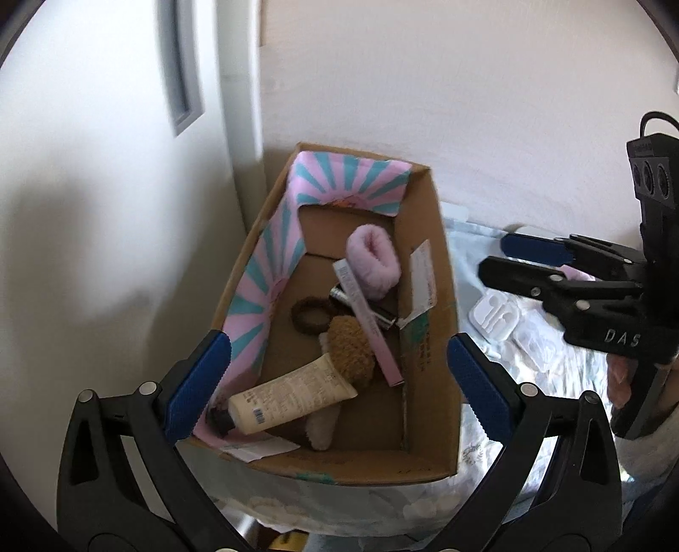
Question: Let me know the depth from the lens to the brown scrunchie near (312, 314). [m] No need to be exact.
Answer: roughly 0.29 m

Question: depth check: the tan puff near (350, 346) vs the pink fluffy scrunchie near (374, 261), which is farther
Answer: the pink fluffy scrunchie

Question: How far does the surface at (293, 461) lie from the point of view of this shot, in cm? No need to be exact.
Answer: roughly 15 cm

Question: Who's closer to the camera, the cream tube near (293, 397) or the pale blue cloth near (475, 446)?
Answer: the cream tube

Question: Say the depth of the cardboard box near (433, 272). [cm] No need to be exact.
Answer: roughly 23 cm

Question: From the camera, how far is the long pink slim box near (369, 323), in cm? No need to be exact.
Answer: roughly 24 cm

